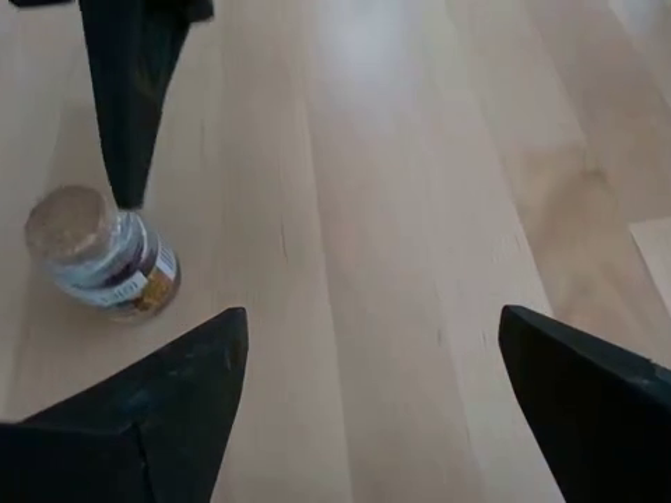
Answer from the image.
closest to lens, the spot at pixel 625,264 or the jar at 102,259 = jar at 102,259
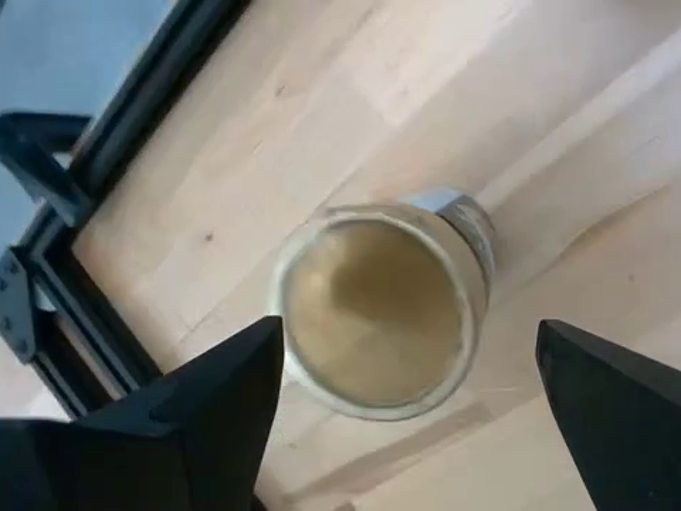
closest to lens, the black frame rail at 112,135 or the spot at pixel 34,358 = black frame rail at 112,135
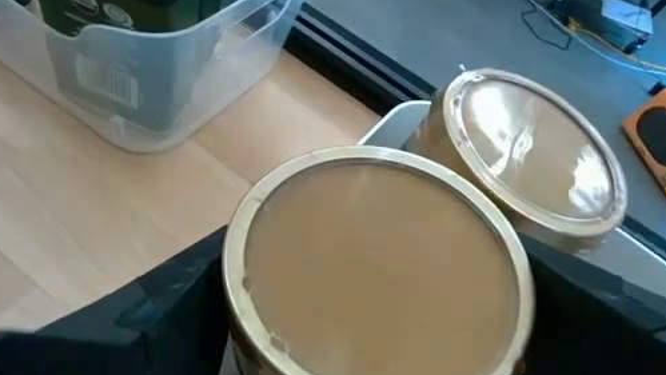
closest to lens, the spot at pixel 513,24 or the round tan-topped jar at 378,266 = round tan-topped jar at 378,266
